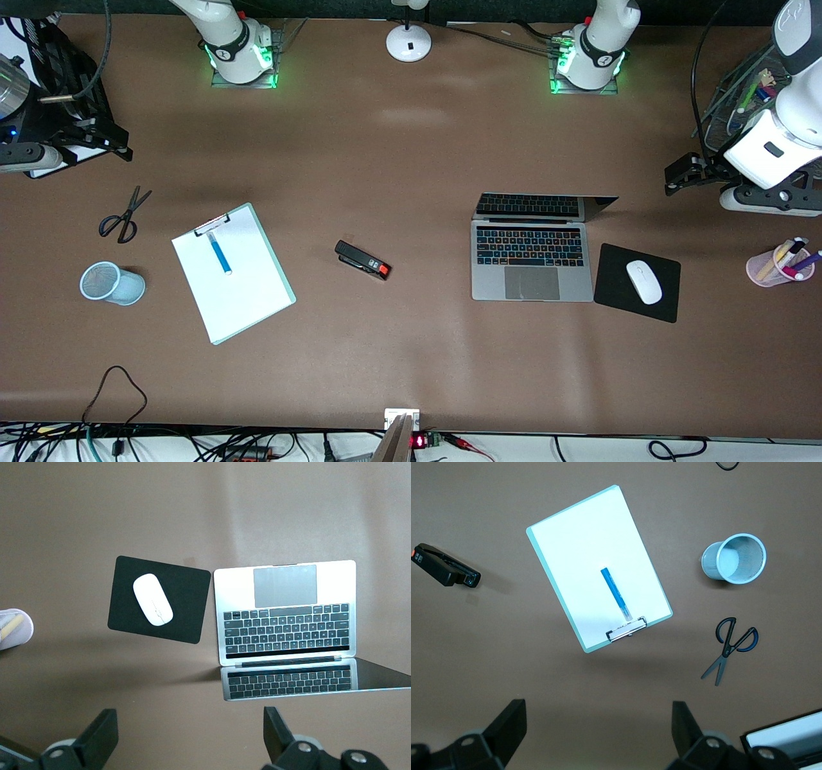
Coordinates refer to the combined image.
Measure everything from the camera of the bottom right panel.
### What is the depth gap between the gripper fingertips and the blue marker at [616, 594], along the approach direction only?
approximately 392 mm

### What is the depth gap between the gripper fingertips and the mint clipboard at [585, 539], along the approach direction only?
approximately 401 mm

### What move in the plane at right angles to the fingers makes the tool tip face the blue marker at [616, 594] head-on?
right 12 mm, up 66 mm

### The gripper needs to line up with the mint clipboard at [585, 539]; what side-to-side move does that take?
left 56 mm

